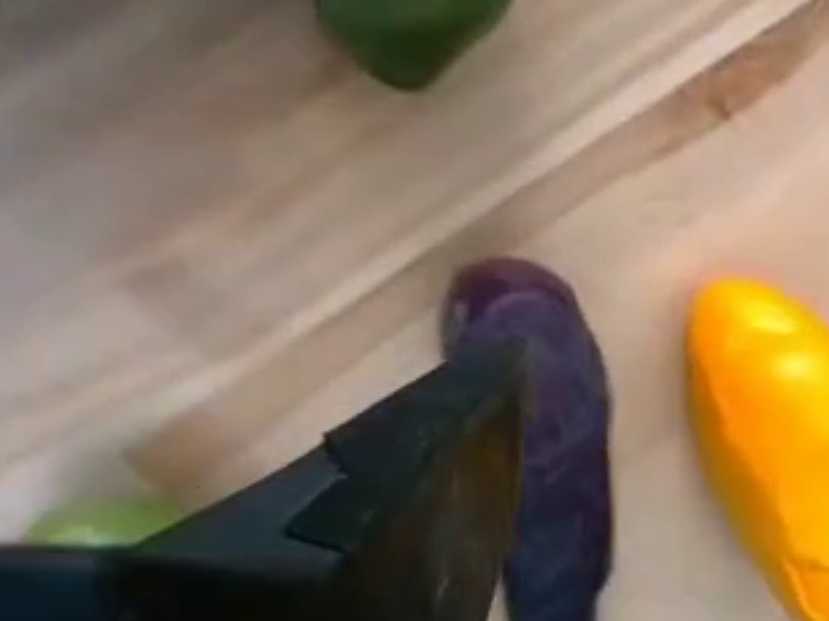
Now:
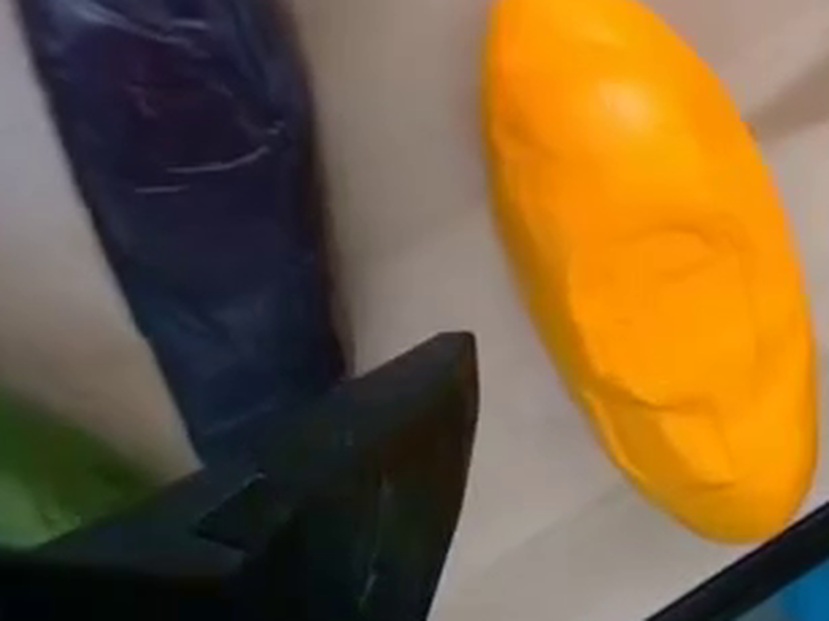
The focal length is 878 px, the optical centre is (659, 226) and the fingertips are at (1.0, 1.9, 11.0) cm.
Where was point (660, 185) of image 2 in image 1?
[828, 424]
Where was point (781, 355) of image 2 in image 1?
out of view
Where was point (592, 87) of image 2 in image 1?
[778, 361]
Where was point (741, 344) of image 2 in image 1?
out of view
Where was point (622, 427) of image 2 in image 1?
[809, 587]
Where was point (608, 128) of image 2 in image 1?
[792, 387]
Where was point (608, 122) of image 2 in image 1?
[792, 384]
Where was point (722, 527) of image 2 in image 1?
out of view
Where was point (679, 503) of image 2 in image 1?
out of view
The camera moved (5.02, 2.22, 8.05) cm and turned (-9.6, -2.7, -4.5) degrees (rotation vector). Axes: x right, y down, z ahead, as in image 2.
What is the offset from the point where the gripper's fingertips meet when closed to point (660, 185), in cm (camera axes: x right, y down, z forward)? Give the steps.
Match in image 1: (828, 424)
Lens distortion: small
With the camera's turn undone = (828, 424) rotated by (9.6, 2.7, 4.5) degrees = (857, 289)
Parallax in x = 857 - 660 = 197 px
Pixels from centre = 857 - 659 = 198 px
Depth = (focal length * move right - pixels from centre * move ahead) / parallax = (878 * 5.02 - 198 * 8.05) / 197 = (4407.56 - 1593.9) / 197 = 2813.66 / 197 = 14.3 cm
Right of the camera = (x - centre x) * depth / focal length = (660 - 659) * 14.3 / 878 = 0.0 cm
Down from the camera = (y - centre y) * depth / focal length = (185 - 226) * 14.3 / 878 = -0.7 cm
Offset = (right, down, depth) - fingertips = (0.0, -0.7, 14.3) - (1.0, 1.9, 11.0) = (-1.0, -2.6, 3.3) cm
Between the fingers? no
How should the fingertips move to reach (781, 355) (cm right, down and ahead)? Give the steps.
Match in image 1: out of view, so can't triangulate
Depth by eye: about 15.2 cm
Right of the camera = (x - centre x) * depth / focal length = (781 - 659) * 15.2 / 878 = 2.1 cm
Down from the camera = (y - centre y) * depth / focal length = (355 - 226) * 15.2 / 878 = 2.2 cm
Offset = (right, down, depth) - fingertips = (2.1, 2.2, 15.2) - (1.0, 1.9, 11.0) = (1.1, 0.3, 4.2) cm
Between the fingers? no
